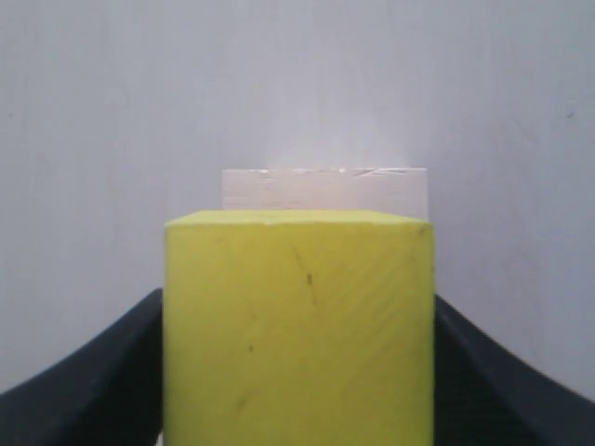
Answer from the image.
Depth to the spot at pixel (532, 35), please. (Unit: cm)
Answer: 23.4 centimeters
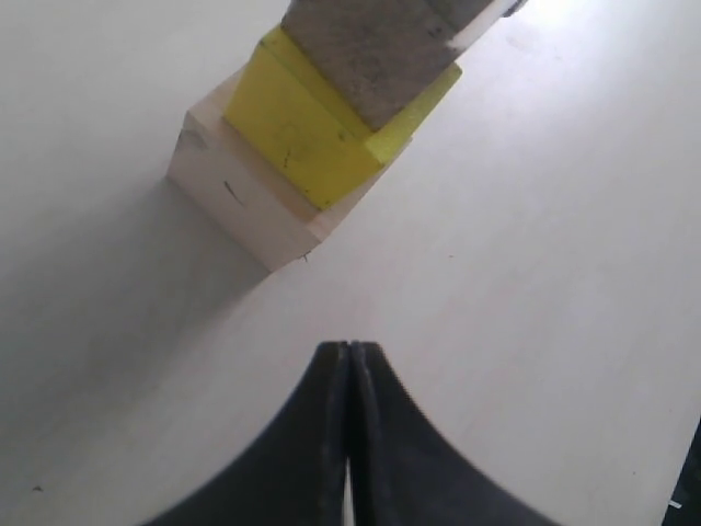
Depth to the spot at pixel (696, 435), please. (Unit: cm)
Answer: 42.1 centimeters
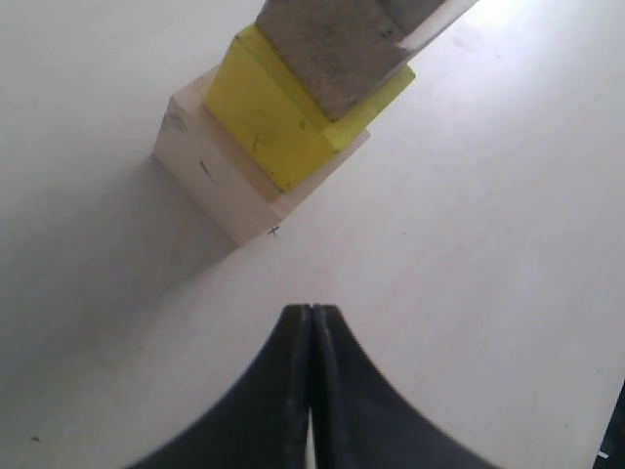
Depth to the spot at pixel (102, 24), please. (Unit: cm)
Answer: 30.6 centimeters
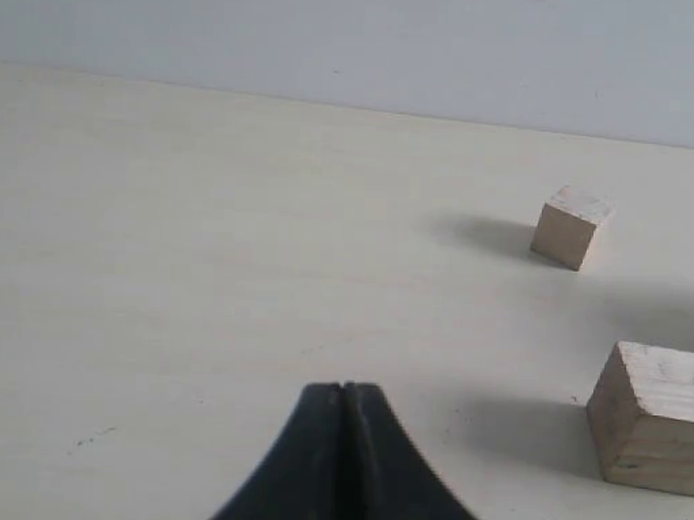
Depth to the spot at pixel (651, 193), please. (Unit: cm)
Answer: 58.8 centimeters
